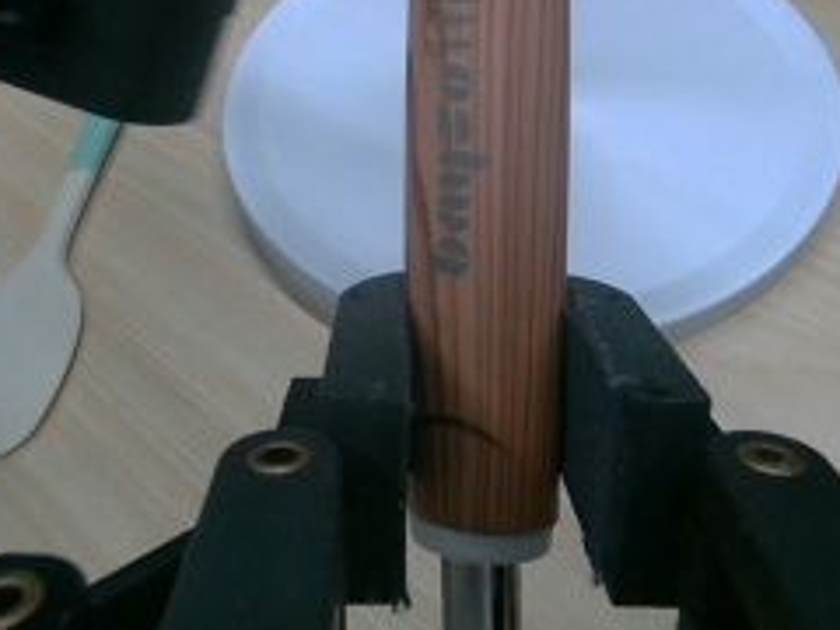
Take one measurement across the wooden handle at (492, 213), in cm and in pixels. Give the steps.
Actual size ≈ 1.8 cm
Edge pixels: (407, 213), (565, 213)
Size in the image = 565 - 407 = 158 px
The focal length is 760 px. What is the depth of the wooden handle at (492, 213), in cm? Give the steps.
Depth = focal length × actual size / size in the image = 760 × 1.8 / 158 = 8.7 cm
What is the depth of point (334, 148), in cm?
25.3
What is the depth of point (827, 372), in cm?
20.7
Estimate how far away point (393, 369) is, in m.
0.077
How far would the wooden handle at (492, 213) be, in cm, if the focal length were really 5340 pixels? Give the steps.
Depth = focal length × actual size / size in the image = 5340 × 1.8 / 158 = 60.8 cm
